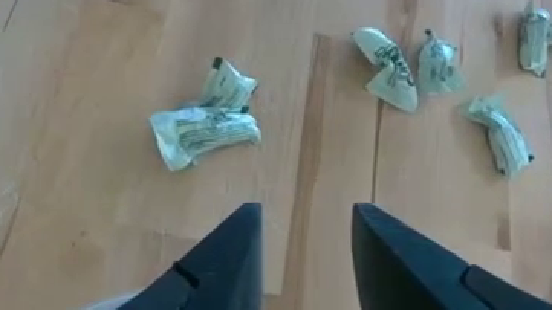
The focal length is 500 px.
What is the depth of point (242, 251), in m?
0.08
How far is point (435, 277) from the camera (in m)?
0.07
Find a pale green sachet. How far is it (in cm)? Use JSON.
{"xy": [485, 112], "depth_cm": 30.3}
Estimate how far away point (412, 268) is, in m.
0.08
